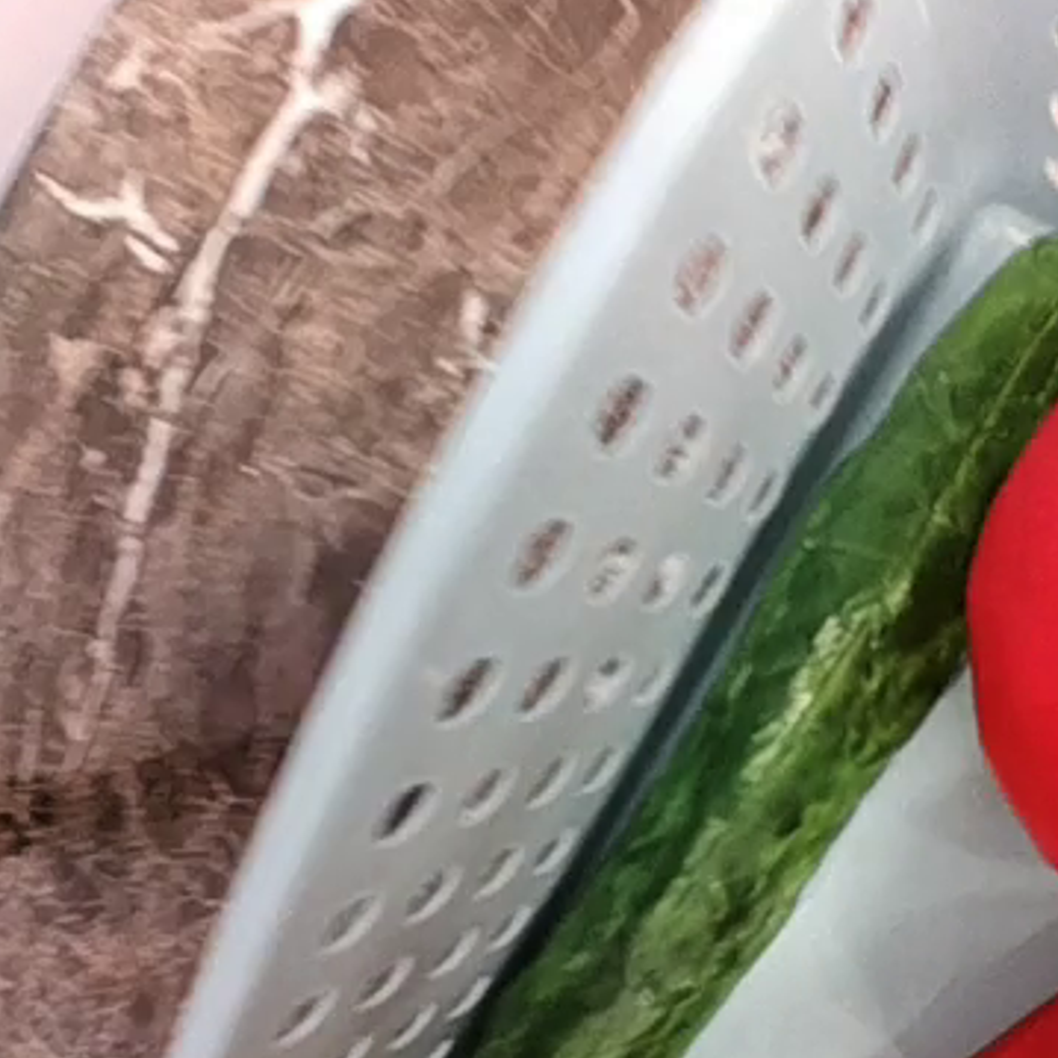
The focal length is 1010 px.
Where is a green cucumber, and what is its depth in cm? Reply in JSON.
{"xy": [847, 652], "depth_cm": 12.3}
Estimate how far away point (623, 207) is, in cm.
7.6
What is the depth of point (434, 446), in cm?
17.8
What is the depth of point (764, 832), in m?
0.132
